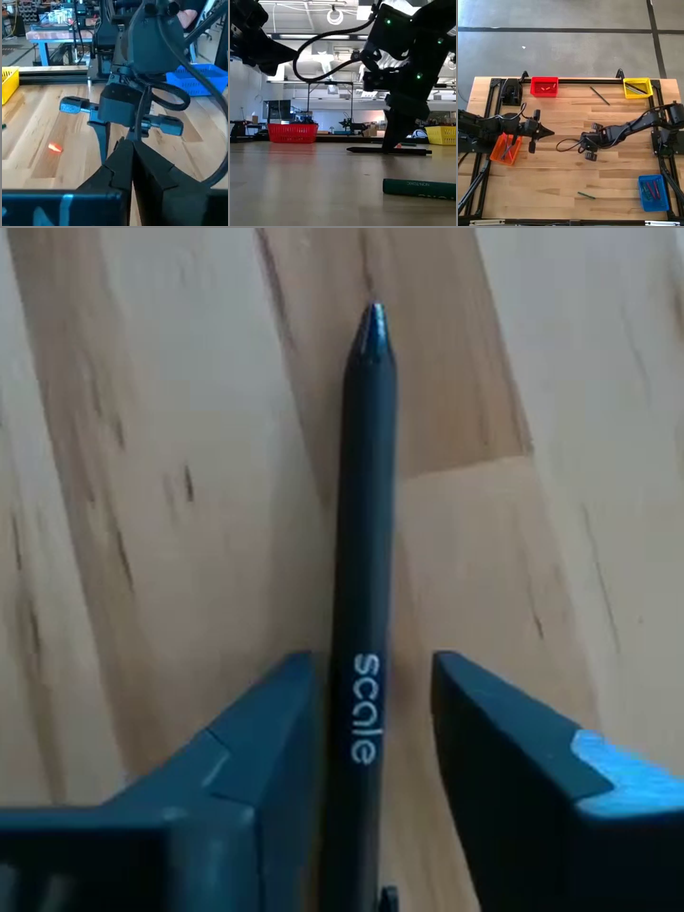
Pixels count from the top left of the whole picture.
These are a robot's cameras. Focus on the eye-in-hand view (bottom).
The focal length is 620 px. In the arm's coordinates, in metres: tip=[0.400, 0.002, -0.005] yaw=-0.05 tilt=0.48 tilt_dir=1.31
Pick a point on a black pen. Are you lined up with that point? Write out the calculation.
Black pen: pixel (357, 589)
Spot straight below the gripper: (383, 674)
Offset right in the picture ~ -0.006 m
Offset up in the picture ~ 0.015 m
Picture right, in the arm's axes = (cos(yaw), sin(yaw)) = (cos(-0.05), sin(-0.05)) = (0.999, -0.050)
Picture up, in the arm's axes = (-sin(yaw), cos(yaw)) = (0.050, 0.999)
Move = offset right * picture right + offset up * picture up = -0.006 * (0.999, -0.050) + 0.015 * (0.050, 0.999) = (-0.005, 0.015) m
Target = tip + move = (0.400, 0.002) + (-0.005, 0.015) = (0.395, 0.017) m
Distance to move = sqrt((-0.005)**2 + 0.015**2) = 0.016 m
Lined up (within 0.02 m)? 0.016 < 0.02, so yes
